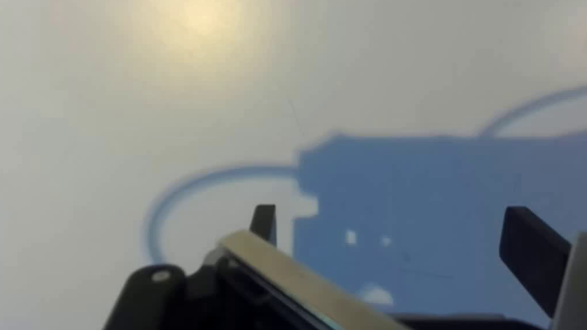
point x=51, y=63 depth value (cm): 24
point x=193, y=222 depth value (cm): 26
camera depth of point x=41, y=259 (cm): 27
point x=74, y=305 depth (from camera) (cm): 28
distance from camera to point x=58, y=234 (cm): 27
